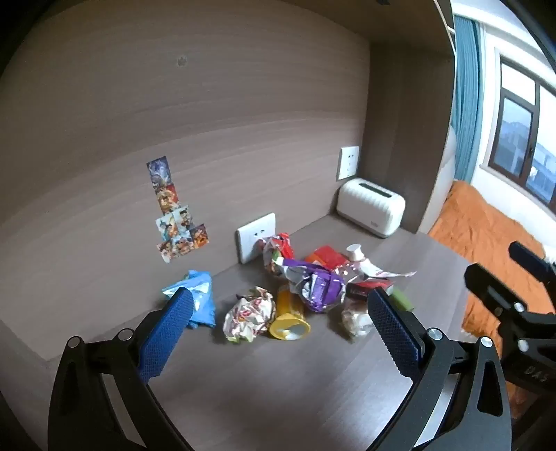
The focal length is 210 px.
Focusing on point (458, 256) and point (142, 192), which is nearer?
point (142, 192)

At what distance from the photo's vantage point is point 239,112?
0.889ft

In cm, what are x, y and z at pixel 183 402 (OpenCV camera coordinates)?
(-12.9, 23.2, 20.1)

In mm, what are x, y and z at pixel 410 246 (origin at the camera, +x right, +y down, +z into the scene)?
(339, 37, 472)

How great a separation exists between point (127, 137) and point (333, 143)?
41.0 cm

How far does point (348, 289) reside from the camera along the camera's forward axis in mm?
299

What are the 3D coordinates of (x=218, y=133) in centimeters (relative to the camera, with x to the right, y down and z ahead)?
(-8.3, -13.8, 26.7)

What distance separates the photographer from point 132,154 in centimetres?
20.1

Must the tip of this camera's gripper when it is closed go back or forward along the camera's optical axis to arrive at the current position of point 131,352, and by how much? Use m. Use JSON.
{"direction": "back", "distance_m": 0.074}

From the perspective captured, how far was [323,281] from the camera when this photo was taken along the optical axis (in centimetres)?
28.1

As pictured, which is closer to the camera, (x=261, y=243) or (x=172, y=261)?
(x=172, y=261)

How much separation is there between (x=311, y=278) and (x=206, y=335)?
18.8 cm

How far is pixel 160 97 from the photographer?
0.188m

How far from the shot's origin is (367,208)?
1.617 ft

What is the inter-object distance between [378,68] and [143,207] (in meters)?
0.604

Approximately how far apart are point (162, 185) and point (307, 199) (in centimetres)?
32.2

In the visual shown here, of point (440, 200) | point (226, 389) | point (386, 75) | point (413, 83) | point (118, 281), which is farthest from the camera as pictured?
point (440, 200)

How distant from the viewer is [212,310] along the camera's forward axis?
30.6 cm

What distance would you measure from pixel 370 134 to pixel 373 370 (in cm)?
54.9

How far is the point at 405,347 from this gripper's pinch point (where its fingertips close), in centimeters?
8.4

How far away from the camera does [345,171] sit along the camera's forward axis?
52.7cm

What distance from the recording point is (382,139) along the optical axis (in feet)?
1.584

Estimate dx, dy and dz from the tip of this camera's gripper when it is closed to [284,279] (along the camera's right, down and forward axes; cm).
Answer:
(1.3, 5.4, 26.7)

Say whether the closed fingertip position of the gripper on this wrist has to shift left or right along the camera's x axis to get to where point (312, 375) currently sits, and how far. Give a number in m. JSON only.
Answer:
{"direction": "right", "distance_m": 0.049}

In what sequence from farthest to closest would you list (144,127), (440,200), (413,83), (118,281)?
(440,200) > (413,83) > (118,281) > (144,127)

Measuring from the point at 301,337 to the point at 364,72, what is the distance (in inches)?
23.67

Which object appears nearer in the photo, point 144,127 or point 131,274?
point 144,127
